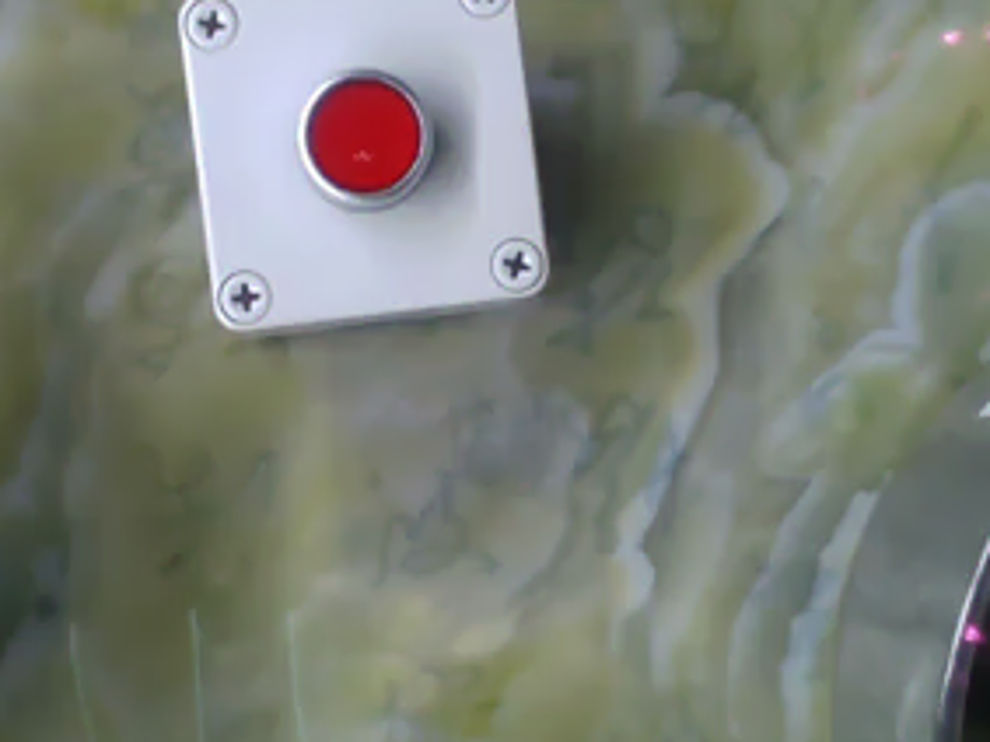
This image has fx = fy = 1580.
Input: Width of the red button @ x=362, y=124 greater than 37 mm?
Output: No
Input: What's the depth to the red button @ x=362, y=124 in millimeters?
Output: 330 mm
